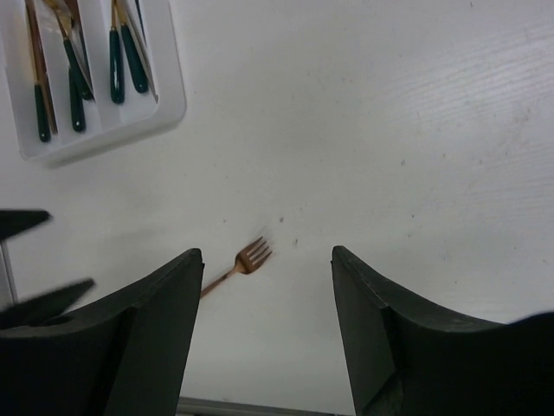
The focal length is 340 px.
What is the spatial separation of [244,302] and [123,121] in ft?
0.89

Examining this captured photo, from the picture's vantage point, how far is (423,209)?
293 mm

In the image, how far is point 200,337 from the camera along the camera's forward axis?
1.364ft

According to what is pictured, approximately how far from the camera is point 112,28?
40.4 centimetres

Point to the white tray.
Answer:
(130, 117)

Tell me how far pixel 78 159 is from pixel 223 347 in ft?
1.08

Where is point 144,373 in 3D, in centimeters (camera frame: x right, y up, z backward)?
(-3.4, -4.1, -8.5)

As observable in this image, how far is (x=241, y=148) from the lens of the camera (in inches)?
14.33

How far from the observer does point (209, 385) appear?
418 millimetres

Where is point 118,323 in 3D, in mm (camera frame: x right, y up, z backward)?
(-35, -25, -74)

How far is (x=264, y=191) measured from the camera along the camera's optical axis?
35.8 centimetres

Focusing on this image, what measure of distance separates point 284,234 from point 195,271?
0.726ft

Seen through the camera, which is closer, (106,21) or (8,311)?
(8,311)

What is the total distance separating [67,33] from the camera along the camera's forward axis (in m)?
0.45

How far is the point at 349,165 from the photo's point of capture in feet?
1.04

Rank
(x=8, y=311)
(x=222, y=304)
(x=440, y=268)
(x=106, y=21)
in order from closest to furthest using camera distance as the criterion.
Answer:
(x=8, y=311), (x=440, y=268), (x=222, y=304), (x=106, y=21)

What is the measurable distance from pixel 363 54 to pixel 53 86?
0.40m

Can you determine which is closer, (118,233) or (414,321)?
(414,321)
